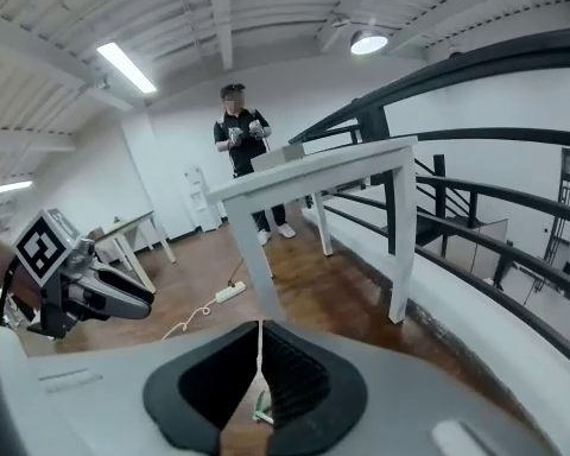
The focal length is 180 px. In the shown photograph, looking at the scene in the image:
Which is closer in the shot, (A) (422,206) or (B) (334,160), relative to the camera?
(B) (334,160)

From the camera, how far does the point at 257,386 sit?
1.985 ft

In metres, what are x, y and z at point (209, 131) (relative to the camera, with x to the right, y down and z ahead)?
(-1.231, -1.644, 2.668)

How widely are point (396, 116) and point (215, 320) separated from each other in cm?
448.6

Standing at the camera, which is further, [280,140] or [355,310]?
[280,140]

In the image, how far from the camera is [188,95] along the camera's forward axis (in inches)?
94.55

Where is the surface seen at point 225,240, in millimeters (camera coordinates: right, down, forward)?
(-795, 163, 2294)

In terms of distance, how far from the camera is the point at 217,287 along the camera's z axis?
1324 mm

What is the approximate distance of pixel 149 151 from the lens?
2.483 m

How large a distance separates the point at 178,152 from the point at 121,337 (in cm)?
284.9

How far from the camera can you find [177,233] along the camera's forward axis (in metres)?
3.018

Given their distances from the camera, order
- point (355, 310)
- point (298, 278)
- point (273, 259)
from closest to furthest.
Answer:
point (355, 310), point (298, 278), point (273, 259)

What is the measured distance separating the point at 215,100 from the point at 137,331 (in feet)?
10.905

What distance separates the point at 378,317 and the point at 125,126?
417.2cm

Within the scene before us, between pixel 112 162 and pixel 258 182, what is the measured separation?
3.843 metres

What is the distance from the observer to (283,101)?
8.903 feet

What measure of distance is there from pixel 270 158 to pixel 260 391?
990mm

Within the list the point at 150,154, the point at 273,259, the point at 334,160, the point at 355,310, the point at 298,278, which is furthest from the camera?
the point at 150,154

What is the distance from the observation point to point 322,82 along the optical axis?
8.890ft

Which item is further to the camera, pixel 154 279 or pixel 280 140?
pixel 280 140

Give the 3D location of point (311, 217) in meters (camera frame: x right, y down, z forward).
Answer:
(0.303, -0.115, 2.033)

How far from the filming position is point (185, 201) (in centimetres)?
290.8

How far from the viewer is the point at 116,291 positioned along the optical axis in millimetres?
157
